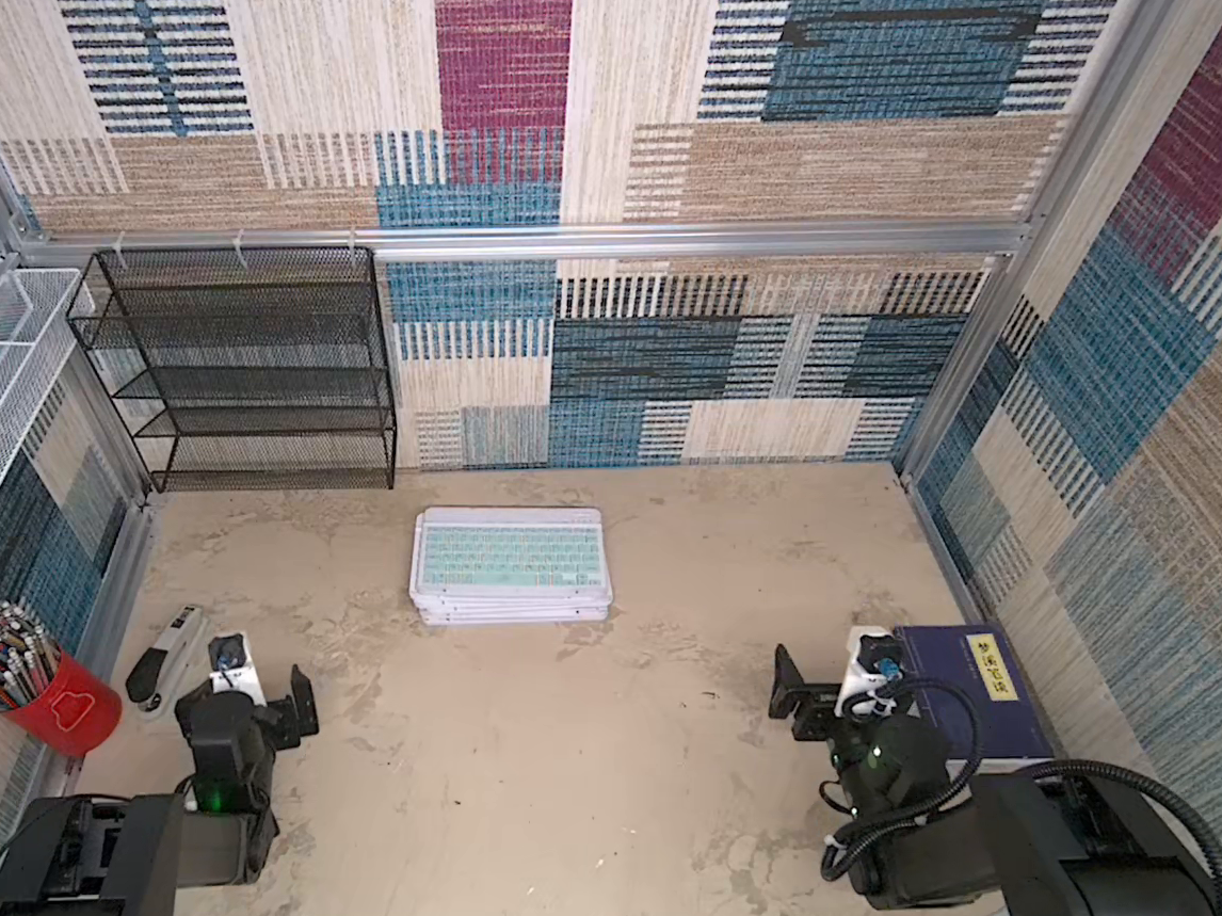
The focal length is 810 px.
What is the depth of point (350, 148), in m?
0.882
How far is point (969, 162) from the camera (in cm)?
91.2
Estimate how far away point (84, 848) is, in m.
0.517
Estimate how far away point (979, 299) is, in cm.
105.3
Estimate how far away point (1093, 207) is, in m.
0.884
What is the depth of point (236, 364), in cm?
111.5
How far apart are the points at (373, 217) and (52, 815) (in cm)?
72.8
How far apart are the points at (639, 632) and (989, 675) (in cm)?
42.6
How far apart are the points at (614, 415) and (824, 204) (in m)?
0.387
